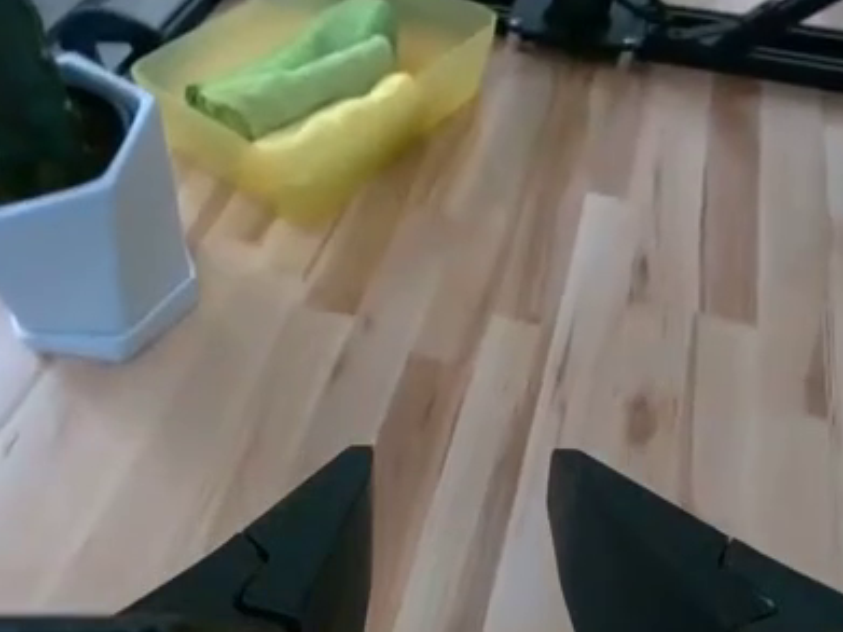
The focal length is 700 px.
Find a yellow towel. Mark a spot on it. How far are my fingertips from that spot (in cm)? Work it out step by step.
Where the fingertips would meet: at (475, 484), depth: about 11.0 cm
Yellow towel: at (326, 149), depth: about 51.8 cm
Ahead = object depth - fingertip depth = 51.8 - 11.0 = 40.8 cm
Right of the fingertips: about -7.3 cm
Down from the fingertips: about -17.7 cm
Straight-line distance = sqrt(ahead^2 + right^2 + down^2) = sqrt(40.8^2 + (-7.3)^2 + (-17.7)^2) = 45.1 cm
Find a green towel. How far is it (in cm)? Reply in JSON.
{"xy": [330, 65], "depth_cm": 56.3}
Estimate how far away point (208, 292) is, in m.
0.493
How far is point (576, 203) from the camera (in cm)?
54.6
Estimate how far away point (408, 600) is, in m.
0.368
